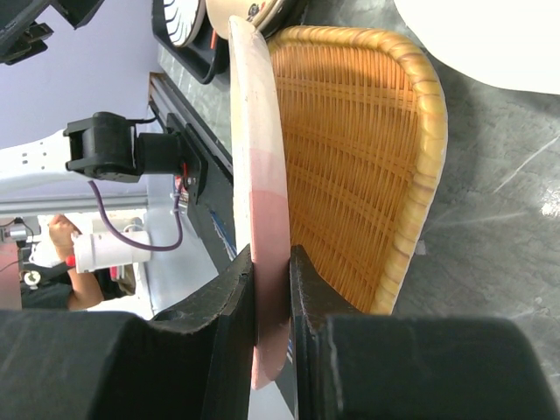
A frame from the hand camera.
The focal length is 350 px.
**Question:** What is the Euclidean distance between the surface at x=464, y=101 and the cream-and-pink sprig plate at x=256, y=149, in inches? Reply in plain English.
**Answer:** approx 4.2 in

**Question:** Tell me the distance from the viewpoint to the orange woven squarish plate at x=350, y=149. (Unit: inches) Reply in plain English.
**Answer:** The depth is 8.4 in.

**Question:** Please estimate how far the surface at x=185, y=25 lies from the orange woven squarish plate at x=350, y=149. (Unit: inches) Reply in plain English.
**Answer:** I'd say 15.3 in.

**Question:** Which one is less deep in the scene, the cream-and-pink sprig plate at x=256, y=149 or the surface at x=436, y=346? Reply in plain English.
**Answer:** The surface at x=436, y=346, by the look of it.

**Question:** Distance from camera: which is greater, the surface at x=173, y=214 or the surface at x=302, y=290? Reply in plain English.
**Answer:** I think the surface at x=173, y=214.

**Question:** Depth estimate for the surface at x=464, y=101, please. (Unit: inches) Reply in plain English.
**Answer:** Close to 6.2 in.

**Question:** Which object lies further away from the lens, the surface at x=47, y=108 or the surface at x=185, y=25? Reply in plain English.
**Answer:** That's the surface at x=47, y=108.

